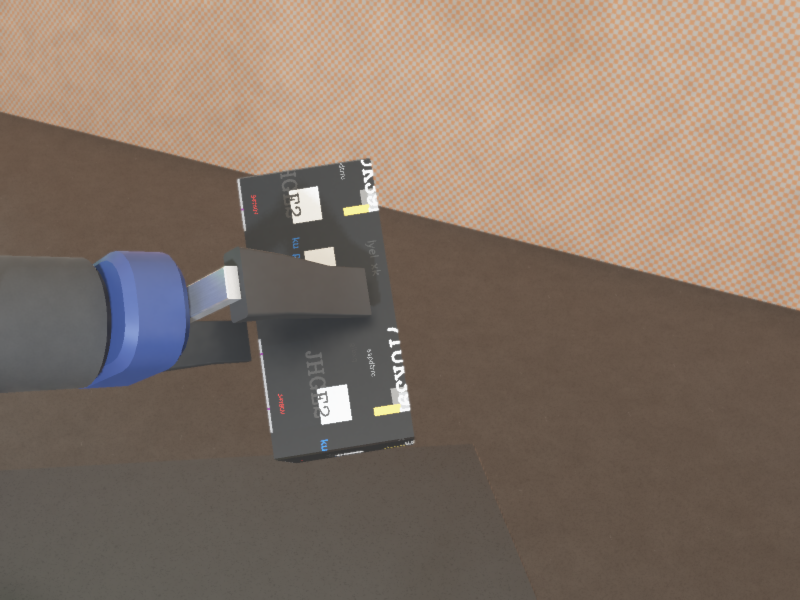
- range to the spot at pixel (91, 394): 2128 millimeters
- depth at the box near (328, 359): 425 millimeters
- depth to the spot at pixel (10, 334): 344 millimeters
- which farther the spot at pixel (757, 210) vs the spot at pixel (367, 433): the spot at pixel (757, 210)
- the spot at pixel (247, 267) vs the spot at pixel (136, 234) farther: the spot at pixel (136, 234)
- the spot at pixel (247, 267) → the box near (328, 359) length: 77 millimeters
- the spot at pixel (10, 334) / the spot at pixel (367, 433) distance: 151 millimeters
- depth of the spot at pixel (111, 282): 371 millimeters
